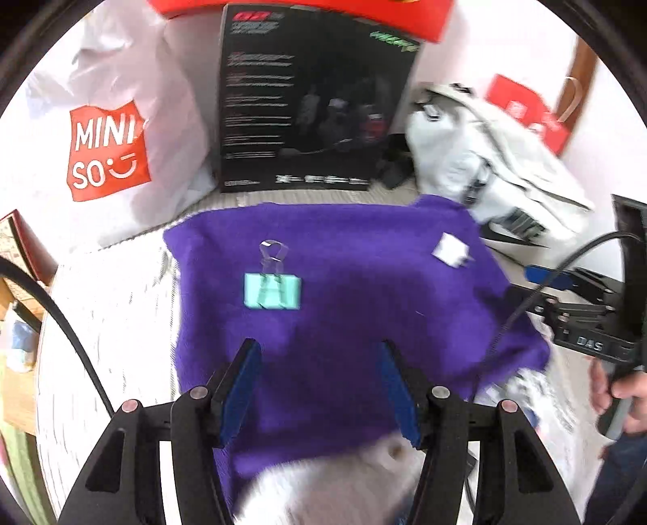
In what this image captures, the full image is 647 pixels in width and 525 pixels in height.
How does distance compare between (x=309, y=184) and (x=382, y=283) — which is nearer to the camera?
(x=382, y=283)

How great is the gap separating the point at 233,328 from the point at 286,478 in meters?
0.12

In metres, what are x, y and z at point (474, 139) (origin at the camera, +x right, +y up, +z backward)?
(0.193, 0.174, -0.227)

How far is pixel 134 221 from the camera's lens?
0.20 m

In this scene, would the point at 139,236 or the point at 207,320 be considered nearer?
the point at 207,320

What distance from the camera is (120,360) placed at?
15.0 centimetres

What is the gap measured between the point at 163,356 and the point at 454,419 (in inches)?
7.75

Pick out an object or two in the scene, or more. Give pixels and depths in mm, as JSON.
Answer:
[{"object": "purple cloth", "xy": [364, 323], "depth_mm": 208}, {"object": "mint binder clip", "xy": [272, 291], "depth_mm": 195}]

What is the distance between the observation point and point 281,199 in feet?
0.97

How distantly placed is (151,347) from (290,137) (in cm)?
25.4

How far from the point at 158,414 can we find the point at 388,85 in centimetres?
33.2

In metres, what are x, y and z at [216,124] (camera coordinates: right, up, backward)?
(-0.110, 0.167, -0.210)

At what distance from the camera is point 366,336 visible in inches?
7.92

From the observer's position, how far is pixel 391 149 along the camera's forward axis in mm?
366

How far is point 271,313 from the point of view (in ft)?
0.65

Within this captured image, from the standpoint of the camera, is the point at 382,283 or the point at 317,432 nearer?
the point at 317,432

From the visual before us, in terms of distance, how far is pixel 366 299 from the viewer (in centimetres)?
22.3

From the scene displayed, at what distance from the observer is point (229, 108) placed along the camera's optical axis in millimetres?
196
